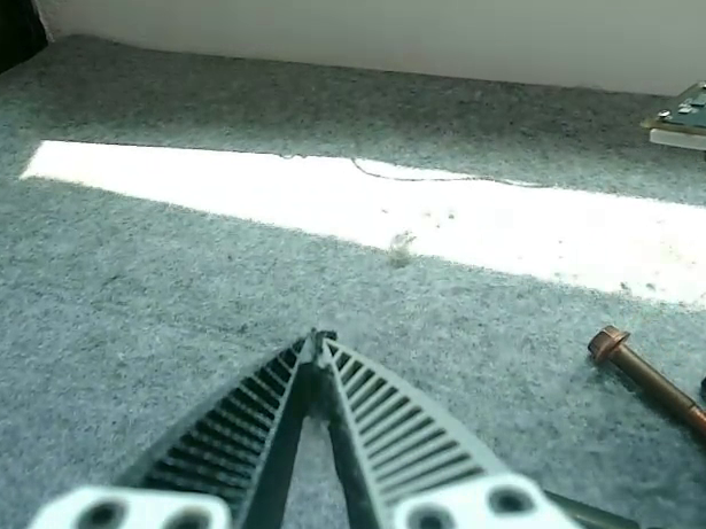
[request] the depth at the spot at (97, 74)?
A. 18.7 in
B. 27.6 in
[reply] A
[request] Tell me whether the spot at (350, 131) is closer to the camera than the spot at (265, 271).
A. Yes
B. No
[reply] B
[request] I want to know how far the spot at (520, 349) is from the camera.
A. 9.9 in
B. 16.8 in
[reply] A
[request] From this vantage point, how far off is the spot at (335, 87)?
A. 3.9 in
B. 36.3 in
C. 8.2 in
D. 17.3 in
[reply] D
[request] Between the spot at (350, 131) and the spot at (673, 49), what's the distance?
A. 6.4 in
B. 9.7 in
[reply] B
